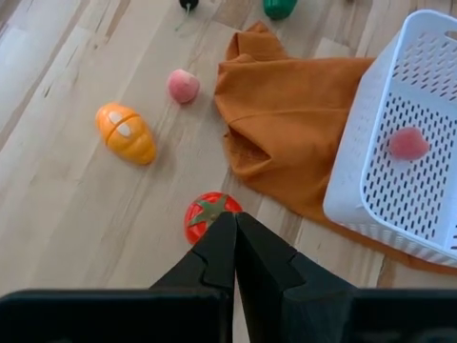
Which side of the pink produce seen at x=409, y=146 is the midpoint between the tomato seen at x=214, y=203 and the pink produce, left or right?
left
Should the operator aim the camera further right or left to push the pink produce out of the frame sooner?
left
If this photo were flipped top-to-bottom, on which side would the white basket seen at x=430, y=205 appear, left or right?
right
